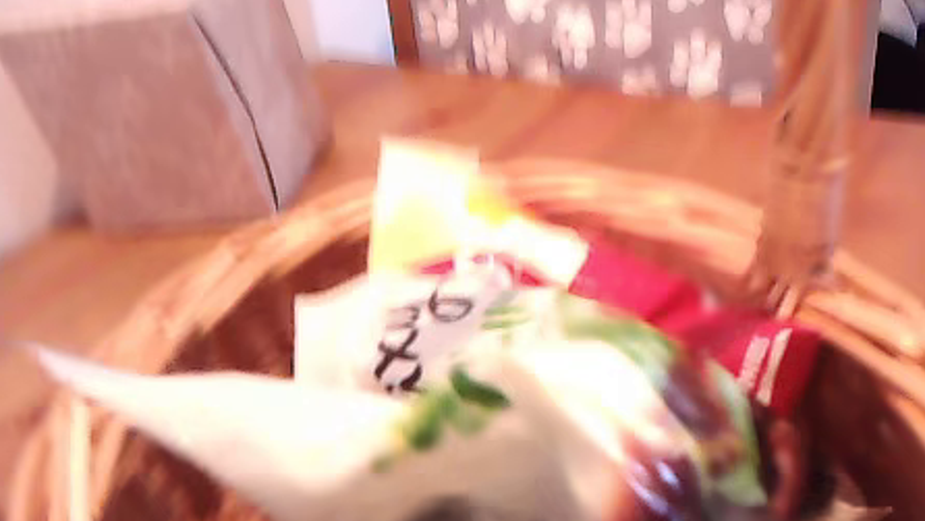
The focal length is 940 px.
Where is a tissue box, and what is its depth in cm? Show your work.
Pixel: (169, 94)
Edge pixels: (48, 140), (303, 65)
Size in pixels = sqrt((303 - 48)^2 + (140 - 65)^2) = 266 px
Actual size: about 13.5 cm
Depth = focal length * actual size / size in pixels = 940 * 13.5 / 266 = 47.7 cm
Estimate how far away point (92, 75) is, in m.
0.454
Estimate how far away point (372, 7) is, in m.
0.661
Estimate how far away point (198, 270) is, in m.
0.243
